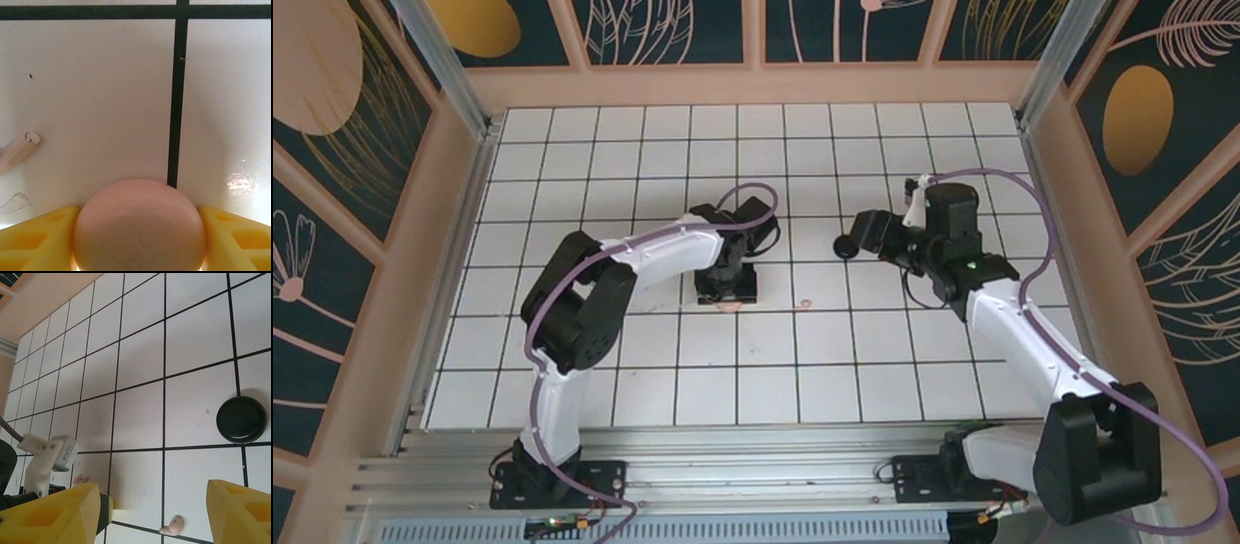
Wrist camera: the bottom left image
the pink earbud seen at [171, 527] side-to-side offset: 2.6 cm to the right
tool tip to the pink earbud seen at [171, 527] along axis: 9.9 cm
